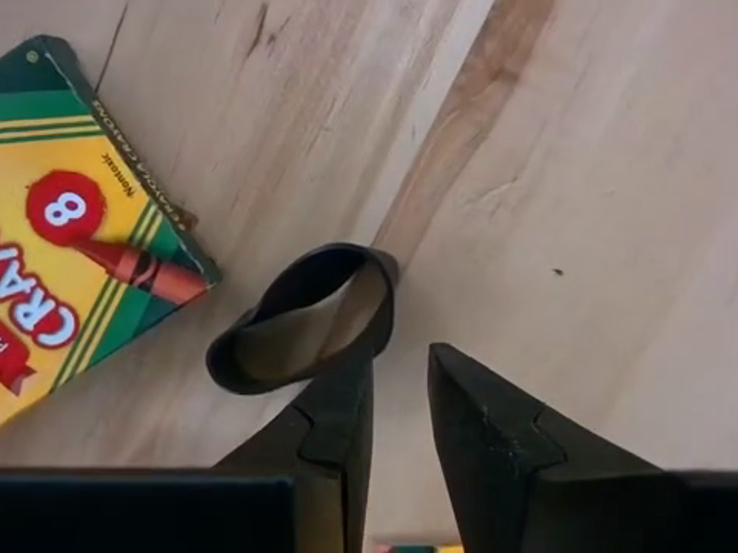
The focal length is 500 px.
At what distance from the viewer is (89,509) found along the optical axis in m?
0.034

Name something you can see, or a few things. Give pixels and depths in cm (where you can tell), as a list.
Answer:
- yellow-and-green crayon box (11, 261): 11.5 cm
- small black ring (303, 314)

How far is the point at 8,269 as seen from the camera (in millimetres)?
115

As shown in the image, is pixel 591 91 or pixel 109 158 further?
pixel 591 91

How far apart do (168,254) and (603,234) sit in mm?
119

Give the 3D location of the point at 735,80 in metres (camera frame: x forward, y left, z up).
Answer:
(0.144, -0.104, 0.056)

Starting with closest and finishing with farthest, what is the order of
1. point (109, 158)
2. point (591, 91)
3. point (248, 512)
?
point (248, 512) < point (109, 158) < point (591, 91)

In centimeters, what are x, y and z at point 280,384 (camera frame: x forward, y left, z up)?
(13.6, 2.4, -3.0)

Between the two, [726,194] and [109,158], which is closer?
[109,158]

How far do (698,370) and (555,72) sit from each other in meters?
0.101

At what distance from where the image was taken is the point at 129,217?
0.117 metres

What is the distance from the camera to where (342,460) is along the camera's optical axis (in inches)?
2.32

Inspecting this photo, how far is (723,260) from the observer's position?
152 millimetres

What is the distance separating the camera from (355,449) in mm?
68

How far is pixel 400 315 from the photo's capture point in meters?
0.141

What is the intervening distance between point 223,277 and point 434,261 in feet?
0.190

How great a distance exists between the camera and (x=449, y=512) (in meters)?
0.152

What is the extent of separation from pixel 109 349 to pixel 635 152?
15.2cm
